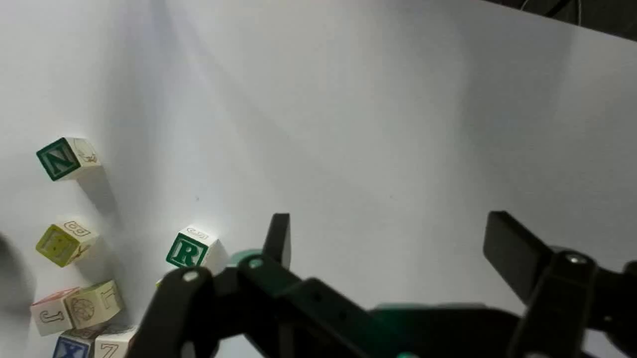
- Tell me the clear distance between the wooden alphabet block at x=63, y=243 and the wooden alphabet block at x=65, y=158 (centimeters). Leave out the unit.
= 3.9
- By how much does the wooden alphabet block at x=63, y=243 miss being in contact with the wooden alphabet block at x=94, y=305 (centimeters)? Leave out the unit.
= 2.6
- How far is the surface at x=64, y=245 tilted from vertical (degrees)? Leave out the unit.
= 87
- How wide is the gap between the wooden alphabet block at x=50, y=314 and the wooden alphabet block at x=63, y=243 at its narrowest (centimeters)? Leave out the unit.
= 2.9
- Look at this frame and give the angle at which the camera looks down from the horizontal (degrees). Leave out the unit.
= 85
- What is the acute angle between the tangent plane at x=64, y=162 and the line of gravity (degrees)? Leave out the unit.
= 80
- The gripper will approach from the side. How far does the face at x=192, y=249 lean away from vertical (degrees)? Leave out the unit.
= 88
